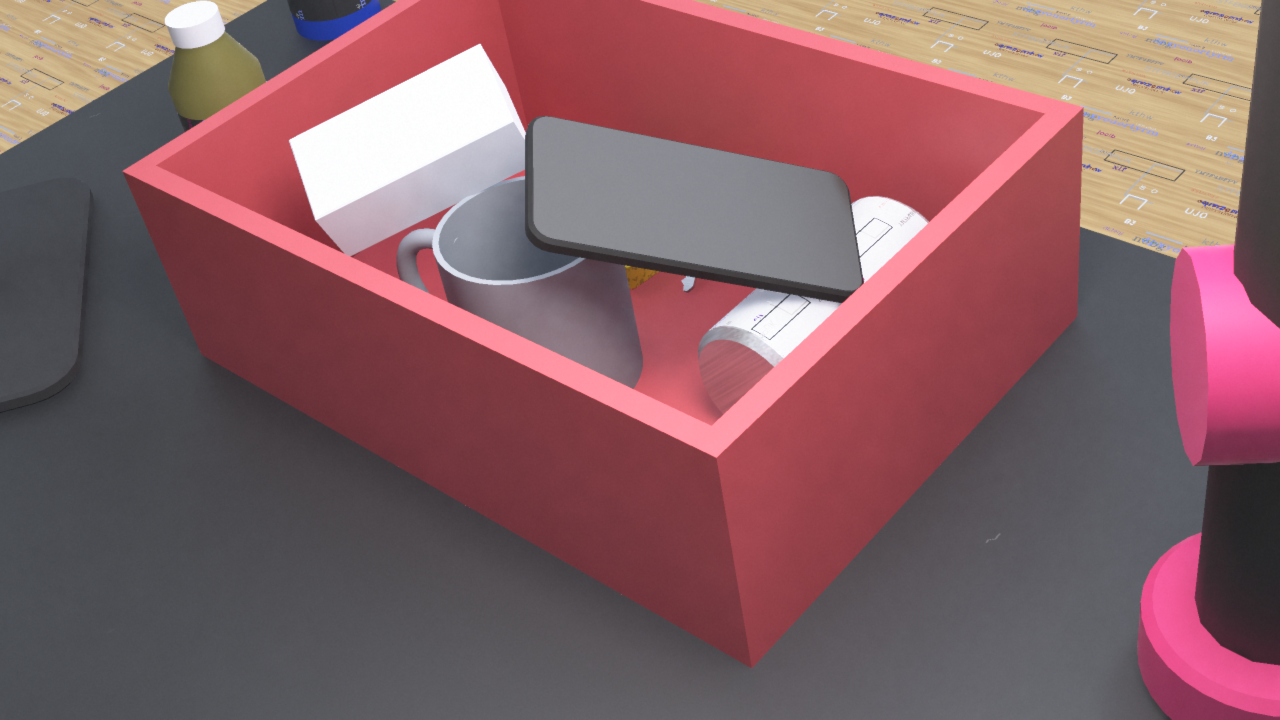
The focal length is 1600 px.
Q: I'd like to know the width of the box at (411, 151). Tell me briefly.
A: Edge to edge, the box at (411, 151) spans 6.3 centimeters.
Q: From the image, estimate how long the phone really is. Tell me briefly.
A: The estimate for the length of the phone is 15.6 centimeters.
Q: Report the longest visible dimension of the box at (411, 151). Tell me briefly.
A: Taking its longest dimension, the box at (411, 151) measures about 10.6 centimeters.
